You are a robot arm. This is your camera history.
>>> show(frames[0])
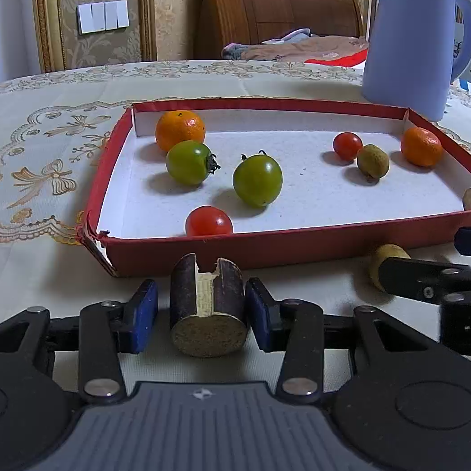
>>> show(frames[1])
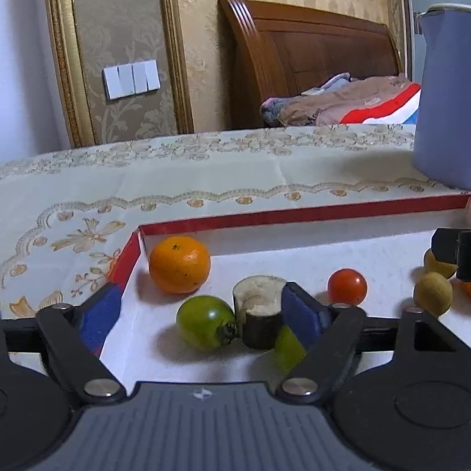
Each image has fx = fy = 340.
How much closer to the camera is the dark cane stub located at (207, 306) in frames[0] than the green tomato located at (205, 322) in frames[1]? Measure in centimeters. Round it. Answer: 6
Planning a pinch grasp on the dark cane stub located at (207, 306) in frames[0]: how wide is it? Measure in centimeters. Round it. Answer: 3
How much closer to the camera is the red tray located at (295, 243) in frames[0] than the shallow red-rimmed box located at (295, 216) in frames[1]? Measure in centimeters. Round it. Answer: 9
